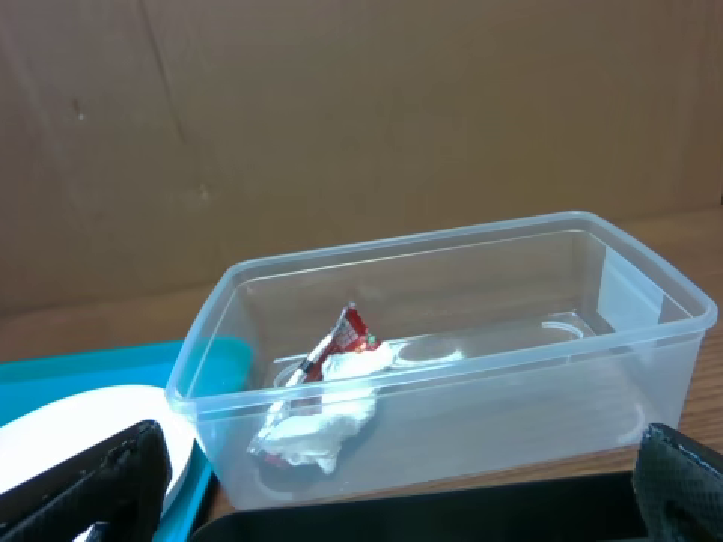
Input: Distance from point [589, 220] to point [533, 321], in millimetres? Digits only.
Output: 104
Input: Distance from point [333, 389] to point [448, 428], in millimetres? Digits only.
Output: 74
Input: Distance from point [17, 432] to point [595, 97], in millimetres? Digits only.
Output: 650
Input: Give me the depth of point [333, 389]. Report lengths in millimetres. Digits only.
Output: 257
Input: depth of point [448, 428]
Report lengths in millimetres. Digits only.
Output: 279
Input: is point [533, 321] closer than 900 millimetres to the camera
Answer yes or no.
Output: yes
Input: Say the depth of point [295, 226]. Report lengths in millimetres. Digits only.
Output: 614
